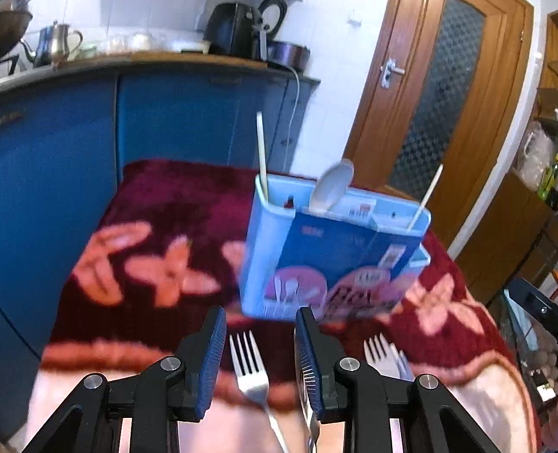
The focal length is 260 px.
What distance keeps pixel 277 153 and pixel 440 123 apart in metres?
0.929

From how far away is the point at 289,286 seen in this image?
0.213m

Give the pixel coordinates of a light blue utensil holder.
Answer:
[329,252]

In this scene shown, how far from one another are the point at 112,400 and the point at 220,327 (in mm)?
54

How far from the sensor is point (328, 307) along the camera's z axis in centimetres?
23.6

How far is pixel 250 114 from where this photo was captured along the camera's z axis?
930 mm

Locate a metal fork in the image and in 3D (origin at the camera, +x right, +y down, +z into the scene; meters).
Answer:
[252, 371], at (-0.020, 0.112, 0.183)

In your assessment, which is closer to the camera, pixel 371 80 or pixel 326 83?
pixel 371 80

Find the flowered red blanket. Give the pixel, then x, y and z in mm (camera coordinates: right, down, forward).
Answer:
[166, 226], at (-139, -2, 307)

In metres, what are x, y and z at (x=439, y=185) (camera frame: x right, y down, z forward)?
(0.933, -0.254, 1.327)

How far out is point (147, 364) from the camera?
0.550 ft

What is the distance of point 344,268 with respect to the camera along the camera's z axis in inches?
8.11

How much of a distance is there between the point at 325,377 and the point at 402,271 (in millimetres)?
191

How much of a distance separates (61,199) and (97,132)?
0.148 meters

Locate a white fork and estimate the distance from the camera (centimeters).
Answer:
(382, 354), 21.5 centimeters

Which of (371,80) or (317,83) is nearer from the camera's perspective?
(371,80)

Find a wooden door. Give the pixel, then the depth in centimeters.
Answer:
(440, 93), 110.2 centimeters

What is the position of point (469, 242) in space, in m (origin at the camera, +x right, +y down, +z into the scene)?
(1.101, 0.070, 1.234)

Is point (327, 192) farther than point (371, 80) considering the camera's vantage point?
No

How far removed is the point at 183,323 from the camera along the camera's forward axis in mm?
208

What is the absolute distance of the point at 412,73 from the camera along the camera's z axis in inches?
43.65

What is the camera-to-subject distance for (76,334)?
0.535ft

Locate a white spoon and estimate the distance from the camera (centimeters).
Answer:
[333,185], 22.8 centimeters
